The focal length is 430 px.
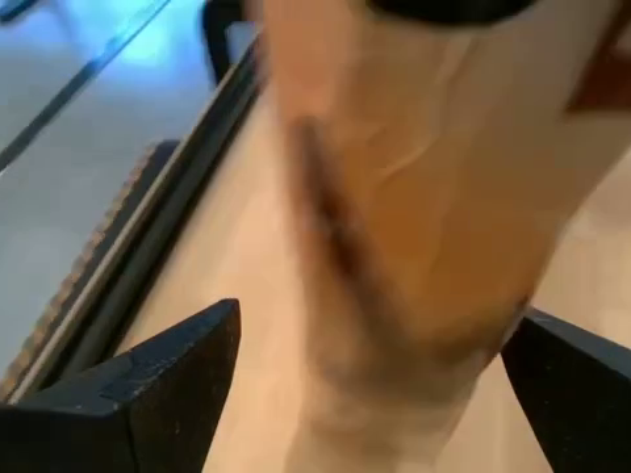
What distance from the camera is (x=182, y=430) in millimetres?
75

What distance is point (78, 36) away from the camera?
2.02 meters

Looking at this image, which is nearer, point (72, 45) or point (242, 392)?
point (242, 392)

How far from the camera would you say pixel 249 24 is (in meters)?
0.37

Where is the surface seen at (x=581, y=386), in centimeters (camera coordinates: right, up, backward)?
(4.8, -2.7, -7.4)

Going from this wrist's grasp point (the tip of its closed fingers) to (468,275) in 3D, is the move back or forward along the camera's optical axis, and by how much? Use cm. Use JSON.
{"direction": "back", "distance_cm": 3.3}

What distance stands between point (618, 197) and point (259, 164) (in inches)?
9.12

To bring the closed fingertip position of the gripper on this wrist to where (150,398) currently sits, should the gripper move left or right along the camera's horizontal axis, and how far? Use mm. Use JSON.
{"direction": "left", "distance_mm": 38}

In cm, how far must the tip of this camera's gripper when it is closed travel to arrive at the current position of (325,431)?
10.5

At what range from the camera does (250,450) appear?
18.6 cm

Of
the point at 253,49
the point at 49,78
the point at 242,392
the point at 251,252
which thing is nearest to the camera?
the point at 242,392

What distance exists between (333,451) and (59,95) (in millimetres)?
1994

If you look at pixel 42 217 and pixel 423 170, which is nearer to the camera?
pixel 423 170

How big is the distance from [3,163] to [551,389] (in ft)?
6.15

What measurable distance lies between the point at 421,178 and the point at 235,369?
0.563 ft

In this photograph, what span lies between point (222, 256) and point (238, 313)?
14.6 centimetres

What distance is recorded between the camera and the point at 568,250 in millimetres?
241

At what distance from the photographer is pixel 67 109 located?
5.573 feet

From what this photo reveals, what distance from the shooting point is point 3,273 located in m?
1.27

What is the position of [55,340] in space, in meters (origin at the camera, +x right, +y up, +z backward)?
(-0.122, -0.049, -0.201)

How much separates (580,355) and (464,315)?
2.1cm

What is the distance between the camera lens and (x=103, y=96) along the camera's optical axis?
1.74m

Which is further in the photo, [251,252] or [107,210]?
[107,210]

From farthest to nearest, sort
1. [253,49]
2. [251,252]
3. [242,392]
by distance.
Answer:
[253,49]
[251,252]
[242,392]

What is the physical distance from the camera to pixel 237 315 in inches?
4.11

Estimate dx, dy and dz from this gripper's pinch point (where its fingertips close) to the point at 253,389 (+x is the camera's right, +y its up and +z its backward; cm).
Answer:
(-4.3, -5.2, -9.3)

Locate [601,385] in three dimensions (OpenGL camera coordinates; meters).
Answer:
(0.048, -0.025, -0.069)
